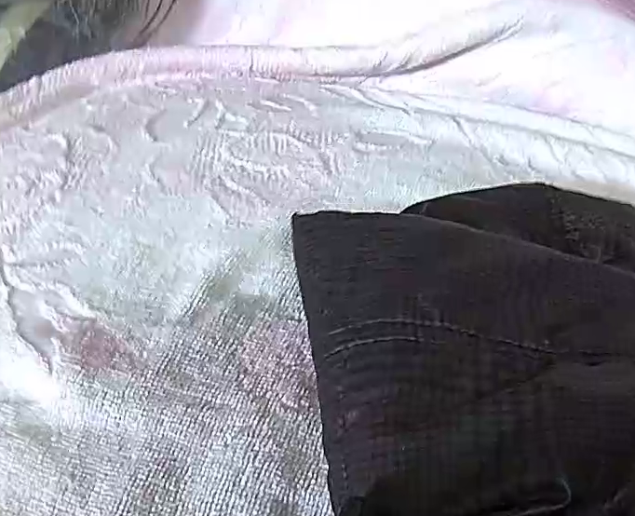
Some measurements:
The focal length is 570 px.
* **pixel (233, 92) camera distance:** 347 millimeters
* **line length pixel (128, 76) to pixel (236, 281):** 226 millimeters
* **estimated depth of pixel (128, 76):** 362 millimeters
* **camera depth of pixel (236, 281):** 210 millimeters
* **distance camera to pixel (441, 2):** 383 millimeters
